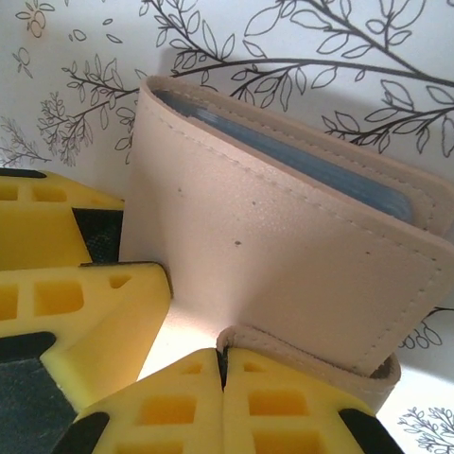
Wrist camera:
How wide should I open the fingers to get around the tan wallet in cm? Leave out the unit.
7.5
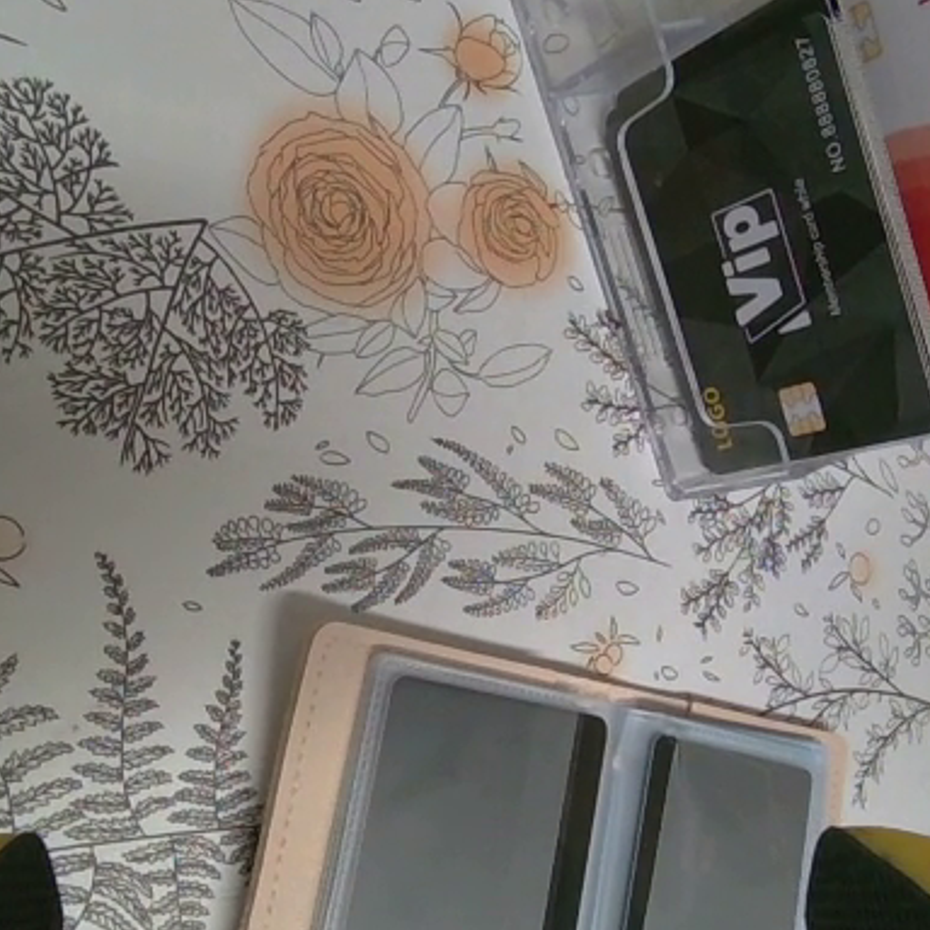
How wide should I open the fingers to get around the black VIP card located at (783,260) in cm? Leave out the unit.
5.3
